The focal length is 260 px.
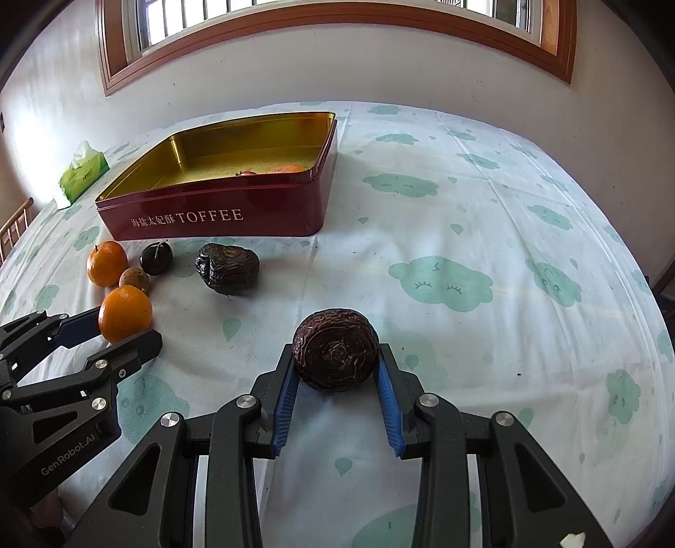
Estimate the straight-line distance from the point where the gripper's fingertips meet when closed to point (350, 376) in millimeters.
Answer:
26

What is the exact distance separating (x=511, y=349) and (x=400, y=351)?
0.07 metres

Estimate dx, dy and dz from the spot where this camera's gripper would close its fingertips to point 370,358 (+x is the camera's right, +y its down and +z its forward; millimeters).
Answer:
(13, -6, -24)

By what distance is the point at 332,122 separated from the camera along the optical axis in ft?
0.74

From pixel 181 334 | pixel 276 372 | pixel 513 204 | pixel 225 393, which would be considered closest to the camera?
pixel 276 372

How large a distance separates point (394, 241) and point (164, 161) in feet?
1.05

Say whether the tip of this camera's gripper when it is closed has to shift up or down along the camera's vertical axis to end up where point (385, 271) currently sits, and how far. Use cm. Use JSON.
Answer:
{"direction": "up", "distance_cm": 4.6}

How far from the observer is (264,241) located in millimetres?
183

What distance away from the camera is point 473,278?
16.0 cm

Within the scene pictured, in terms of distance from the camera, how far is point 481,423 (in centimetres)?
6.7

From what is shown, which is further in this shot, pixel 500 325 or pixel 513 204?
pixel 513 204

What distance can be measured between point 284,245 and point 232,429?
0.14m

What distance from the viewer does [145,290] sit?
147 mm

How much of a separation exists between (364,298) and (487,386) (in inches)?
3.42

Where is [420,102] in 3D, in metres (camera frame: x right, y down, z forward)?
(0.218, -0.477, 0.523)

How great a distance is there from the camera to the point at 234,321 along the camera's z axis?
0.14 m

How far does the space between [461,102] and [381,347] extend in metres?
0.71

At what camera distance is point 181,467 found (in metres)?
0.05

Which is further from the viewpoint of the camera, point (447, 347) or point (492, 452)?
point (447, 347)

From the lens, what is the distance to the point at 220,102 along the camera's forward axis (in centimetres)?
56.8

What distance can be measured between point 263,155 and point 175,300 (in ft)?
0.72

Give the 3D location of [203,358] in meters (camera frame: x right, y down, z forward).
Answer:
(-0.073, 0.040, 0.126)

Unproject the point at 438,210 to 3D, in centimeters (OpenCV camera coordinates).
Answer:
(8.9, -6.6, 20.7)

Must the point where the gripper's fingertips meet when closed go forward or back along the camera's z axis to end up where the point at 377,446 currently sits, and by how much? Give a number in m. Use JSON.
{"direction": "back", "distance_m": 0.029}

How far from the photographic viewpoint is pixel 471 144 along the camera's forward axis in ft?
1.10

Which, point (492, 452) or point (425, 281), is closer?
point (492, 452)

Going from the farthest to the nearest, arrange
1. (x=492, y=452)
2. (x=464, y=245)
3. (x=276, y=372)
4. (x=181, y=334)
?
(x=464, y=245)
(x=181, y=334)
(x=276, y=372)
(x=492, y=452)
